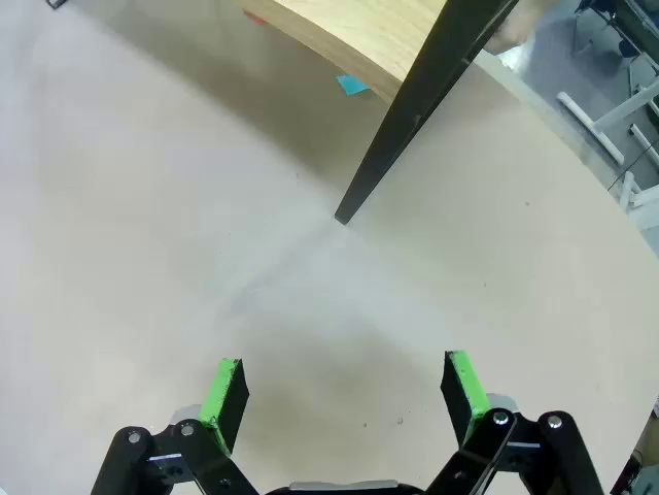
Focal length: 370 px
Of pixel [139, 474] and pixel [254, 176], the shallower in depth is pixel [139, 474].
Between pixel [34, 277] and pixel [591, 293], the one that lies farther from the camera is pixel [591, 293].
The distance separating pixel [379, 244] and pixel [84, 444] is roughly 276 mm.
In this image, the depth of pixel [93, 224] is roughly 241 mm.
